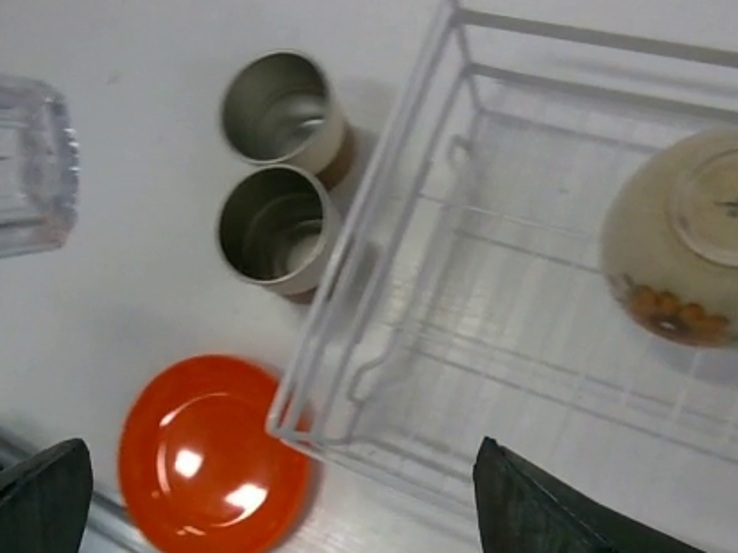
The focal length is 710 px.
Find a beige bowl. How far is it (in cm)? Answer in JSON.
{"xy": [726, 231], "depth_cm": 32.9}
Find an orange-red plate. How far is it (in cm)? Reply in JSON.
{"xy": [212, 487], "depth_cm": 51.2}
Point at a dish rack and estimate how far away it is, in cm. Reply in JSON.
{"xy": [466, 323], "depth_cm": 47.3}
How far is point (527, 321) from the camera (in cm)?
46.0
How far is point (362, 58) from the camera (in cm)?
52.4
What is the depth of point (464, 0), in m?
0.502
